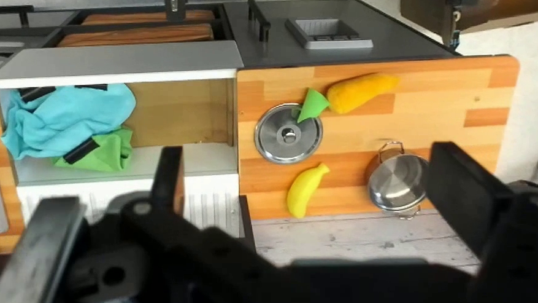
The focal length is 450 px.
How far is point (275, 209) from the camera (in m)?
0.72
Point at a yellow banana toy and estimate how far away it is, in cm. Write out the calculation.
Location: (306, 189)
Edge pixels: (290, 214), (317, 165)
Apparent span = √((317 - 290)² + (214 - 165)²) = 56 px
True span ≈ 9.0 cm
Distance from the camera = focal length · true span / apparent span = 450 · 9.0 / 56 = 72.3 cm
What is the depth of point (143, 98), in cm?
72.3
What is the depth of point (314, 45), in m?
0.77
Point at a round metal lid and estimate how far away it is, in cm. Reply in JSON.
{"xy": [288, 133], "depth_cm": 66.3}
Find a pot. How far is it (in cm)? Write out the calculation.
Location: (396, 182)
Edge pixels: (381, 209), (413, 154)
Apparent span = √((413 - 381)² + (209 - 154)²) = 64 px
True span ≈ 10.2 cm
Distance from the camera = focal length · true span / apparent span = 450 · 10.2 / 64 = 71.7 cm
